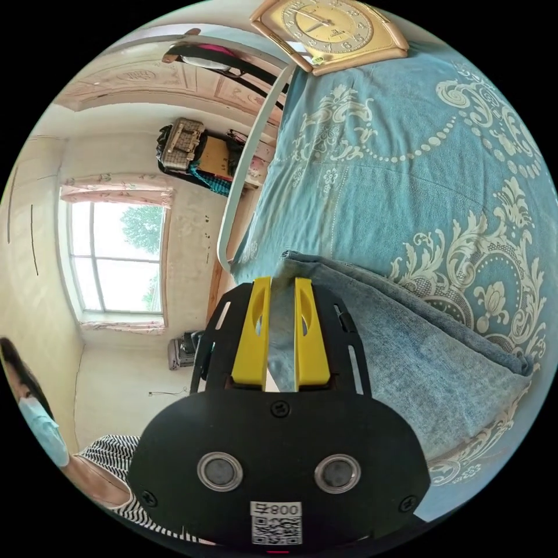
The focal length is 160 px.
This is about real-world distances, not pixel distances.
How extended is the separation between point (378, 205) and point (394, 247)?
0.281ft

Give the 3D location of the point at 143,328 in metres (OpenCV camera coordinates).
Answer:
(-3.339, 1.084, 3.015)

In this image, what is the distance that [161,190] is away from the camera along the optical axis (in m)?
1.958

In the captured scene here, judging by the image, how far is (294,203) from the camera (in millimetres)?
429

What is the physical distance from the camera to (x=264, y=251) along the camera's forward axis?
21.41 inches

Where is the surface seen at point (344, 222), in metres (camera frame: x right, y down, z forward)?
(0.130, -0.126, 0.305)

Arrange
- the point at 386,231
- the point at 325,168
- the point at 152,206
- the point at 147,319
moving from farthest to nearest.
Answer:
the point at 147,319 > the point at 152,206 > the point at 325,168 > the point at 386,231

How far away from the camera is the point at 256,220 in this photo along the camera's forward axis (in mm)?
598

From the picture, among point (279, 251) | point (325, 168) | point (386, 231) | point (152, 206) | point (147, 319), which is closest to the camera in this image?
point (386, 231)

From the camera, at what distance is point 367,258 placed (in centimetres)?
26.8

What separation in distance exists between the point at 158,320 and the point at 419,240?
4.730 metres

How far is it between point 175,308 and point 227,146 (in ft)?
11.262

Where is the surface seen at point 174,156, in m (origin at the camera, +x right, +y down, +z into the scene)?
(-1.198, -1.419, 1.232)

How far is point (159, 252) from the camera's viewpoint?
2.628 meters

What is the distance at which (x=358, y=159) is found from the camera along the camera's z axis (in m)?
0.262

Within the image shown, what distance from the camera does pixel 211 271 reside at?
3348mm

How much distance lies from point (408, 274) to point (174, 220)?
3.253 metres

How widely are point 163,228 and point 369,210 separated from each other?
10.686 feet

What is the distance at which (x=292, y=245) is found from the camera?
0.434 m

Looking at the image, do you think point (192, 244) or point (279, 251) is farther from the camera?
point (192, 244)

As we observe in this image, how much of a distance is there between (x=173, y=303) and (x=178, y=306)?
0.447 ft

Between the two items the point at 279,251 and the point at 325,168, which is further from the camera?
the point at 279,251

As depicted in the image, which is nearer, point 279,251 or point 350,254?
point 350,254
